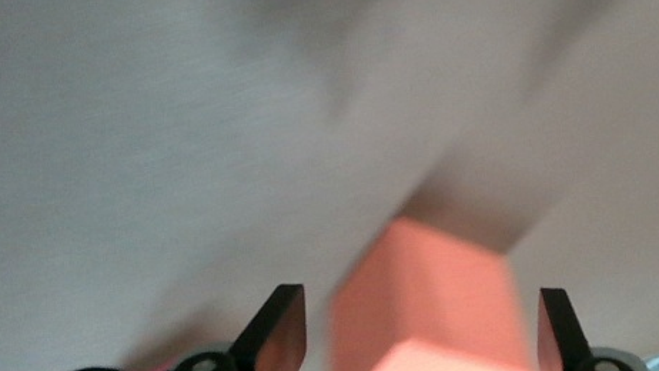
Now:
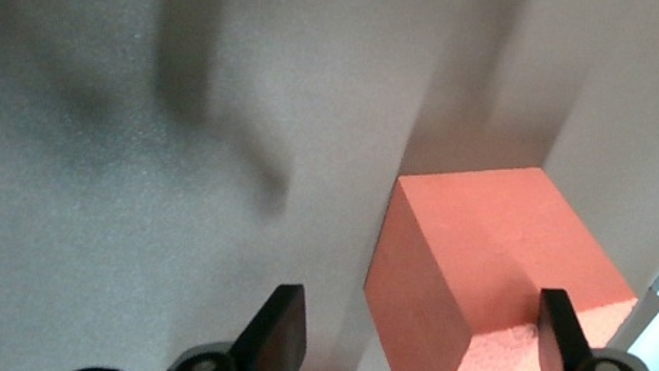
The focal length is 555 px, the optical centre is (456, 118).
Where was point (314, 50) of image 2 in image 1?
[371, 108]
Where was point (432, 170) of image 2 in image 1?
[417, 224]
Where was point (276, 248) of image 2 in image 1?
[285, 235]
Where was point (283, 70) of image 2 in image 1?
[346, 113]
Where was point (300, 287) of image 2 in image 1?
on the gripper
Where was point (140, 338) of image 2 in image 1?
[164, 263]
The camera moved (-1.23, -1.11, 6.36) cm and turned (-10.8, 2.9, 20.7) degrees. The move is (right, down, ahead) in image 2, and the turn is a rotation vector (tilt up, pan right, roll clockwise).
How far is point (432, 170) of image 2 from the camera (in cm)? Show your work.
Match in image 1: (417, 224)
Lens distortion: small
With the camera's turn undone = (417, 224) rotated by (10.8, -2.9, -20.7) degrees = (411, 132)
Disparity in y = 132 - 170 = -38 px
Pixels from centre = 132 - 118 = 14 px
Depth = (focal length * move down - pixels from centre * move ahead) / disparity = (555 * (-1.11) - 14 * 6.36) / (-38) = (-616.05 - 89.04) / (-38) = -705.09 / (-38) = 18.6 cm
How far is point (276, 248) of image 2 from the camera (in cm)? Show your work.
Match in image 1: (285, 235)
Lens distortion: small
With the camera's turn undone = (285, 235) rotated by (10.8, -2.9, -20.7) degrees = (294, 188)
Disparity in y = 188 - 248 = -60 px
Pixels from centre = 188 - 118 = 70 px
Depth = (focal length * move down - pixels from centre * move ahead) / disparity = (555 * (-1.11) - 70 * 6.36) / (-60) = (-616.05 - 445.2) / (-60) = -1061.25 / (-60) = 17.7 cm
